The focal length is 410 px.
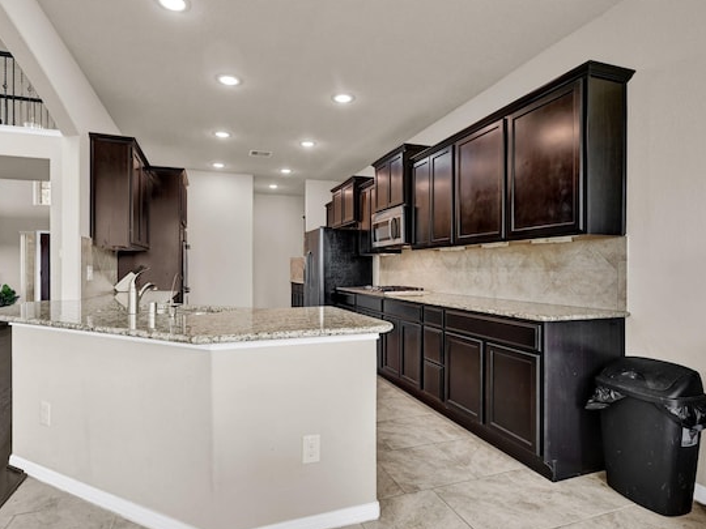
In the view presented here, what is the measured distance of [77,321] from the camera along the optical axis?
6.04 ft

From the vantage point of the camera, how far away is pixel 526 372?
240 cm

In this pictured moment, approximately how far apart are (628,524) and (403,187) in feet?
10.4

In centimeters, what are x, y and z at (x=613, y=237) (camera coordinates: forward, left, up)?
(250, -155, 16)

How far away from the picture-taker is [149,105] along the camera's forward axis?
389 centimetres

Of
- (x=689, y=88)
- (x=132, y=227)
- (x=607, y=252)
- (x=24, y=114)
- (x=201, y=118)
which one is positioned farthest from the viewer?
(x=24, y=114)

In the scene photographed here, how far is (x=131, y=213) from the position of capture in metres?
3.56

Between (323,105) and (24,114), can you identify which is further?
(24,114)

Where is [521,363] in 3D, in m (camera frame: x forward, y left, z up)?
(2.44, -0.99, -0.58)

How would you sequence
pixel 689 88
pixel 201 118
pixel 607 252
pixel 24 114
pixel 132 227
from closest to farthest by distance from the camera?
pixel 689 88, pixel 607 252, pixel 132 227, pixel 201 118, pixel 24 114

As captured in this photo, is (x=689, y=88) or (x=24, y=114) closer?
(x=689, y=88)

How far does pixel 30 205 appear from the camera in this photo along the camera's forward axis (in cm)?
913

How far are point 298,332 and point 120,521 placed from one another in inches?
47.8

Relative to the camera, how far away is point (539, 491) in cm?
217

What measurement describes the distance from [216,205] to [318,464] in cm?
571

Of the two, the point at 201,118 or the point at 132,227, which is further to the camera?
the point at 201,118

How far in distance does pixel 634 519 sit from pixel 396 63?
10.3 feet

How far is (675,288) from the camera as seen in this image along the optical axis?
2.19m

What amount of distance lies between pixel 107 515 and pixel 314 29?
299 centimetres

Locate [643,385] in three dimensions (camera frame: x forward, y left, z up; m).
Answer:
(2.00, -1.39, -0.58)

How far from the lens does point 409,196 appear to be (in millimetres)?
4211

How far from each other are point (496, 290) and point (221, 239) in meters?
4.79

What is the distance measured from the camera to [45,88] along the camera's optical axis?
2617 mm
